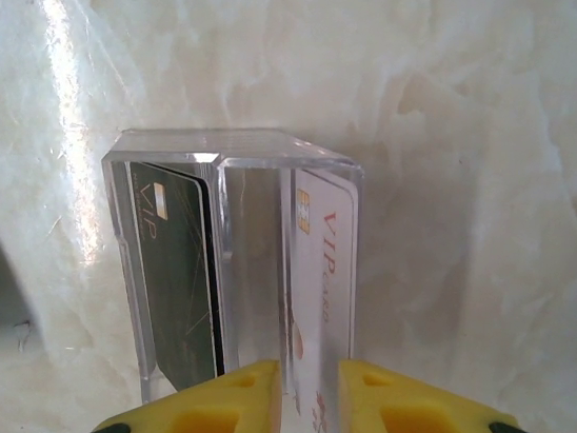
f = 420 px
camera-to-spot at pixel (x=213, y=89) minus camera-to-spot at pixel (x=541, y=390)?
-2.6 centimetres

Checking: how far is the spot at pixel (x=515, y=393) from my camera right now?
17.6 centimetres

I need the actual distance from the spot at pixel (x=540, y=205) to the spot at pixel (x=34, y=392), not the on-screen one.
23.2 centimetres

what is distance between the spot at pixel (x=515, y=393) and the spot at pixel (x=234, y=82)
17.6 centimetres

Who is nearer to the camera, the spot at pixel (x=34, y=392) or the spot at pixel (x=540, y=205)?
the spot at pixel (x=540, y=205)

